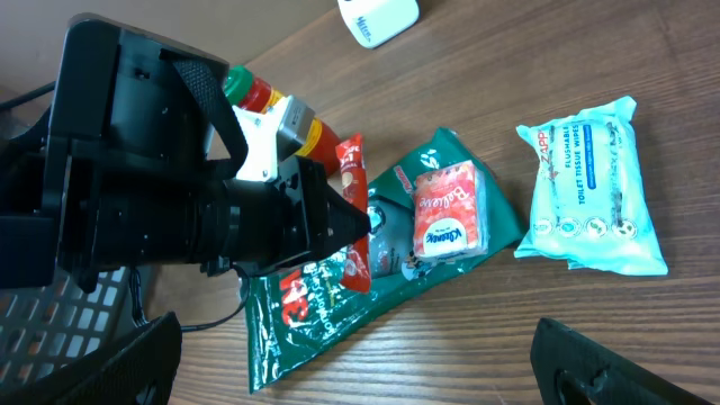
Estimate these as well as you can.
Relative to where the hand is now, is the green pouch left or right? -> left
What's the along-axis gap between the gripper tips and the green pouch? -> 20.2 cm
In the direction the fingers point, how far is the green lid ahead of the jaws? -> 28.1 cm
